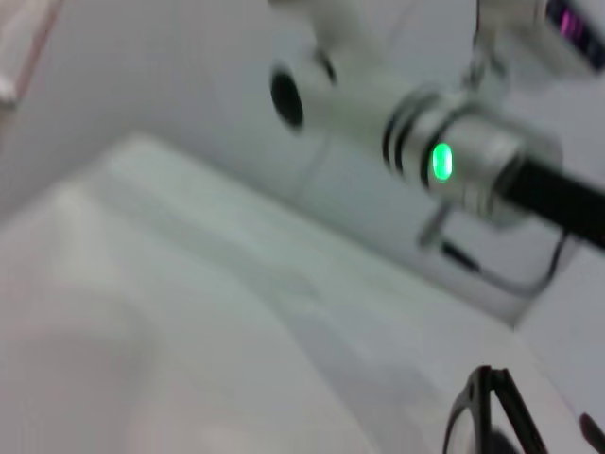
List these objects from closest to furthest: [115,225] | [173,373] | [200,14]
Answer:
[173,373] < [115,225] < [200,14]

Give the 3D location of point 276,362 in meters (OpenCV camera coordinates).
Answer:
(-0.023, 0.094, 0.402)

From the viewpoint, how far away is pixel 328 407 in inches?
15.01

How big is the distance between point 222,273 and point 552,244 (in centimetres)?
53.2

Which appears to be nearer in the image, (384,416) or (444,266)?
(384,416)

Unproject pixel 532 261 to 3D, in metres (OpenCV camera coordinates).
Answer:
(0.319, 0.047, 0.821)

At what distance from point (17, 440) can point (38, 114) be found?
55.2cm

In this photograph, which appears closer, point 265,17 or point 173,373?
point 173,373

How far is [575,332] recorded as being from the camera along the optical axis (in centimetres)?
71.5

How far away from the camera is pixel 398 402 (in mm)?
448

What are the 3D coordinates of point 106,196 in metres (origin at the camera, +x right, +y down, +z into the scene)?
(-0.170, -0.027, 0.483)

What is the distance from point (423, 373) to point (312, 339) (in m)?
0.13

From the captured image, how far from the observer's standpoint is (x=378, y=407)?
0.42 meters

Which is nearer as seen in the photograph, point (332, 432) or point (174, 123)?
point (332, 432)

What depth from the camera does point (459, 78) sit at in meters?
0.70

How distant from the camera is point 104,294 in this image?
1.187 ft

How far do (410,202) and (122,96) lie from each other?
0.39 metres

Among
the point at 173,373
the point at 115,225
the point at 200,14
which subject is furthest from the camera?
the point at 200,14

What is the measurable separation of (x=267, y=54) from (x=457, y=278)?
1.347 ft

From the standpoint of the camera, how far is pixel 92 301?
0.35m

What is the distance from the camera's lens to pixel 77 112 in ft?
2.29

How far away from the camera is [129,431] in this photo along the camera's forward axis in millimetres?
270

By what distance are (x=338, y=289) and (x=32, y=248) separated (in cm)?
31.2
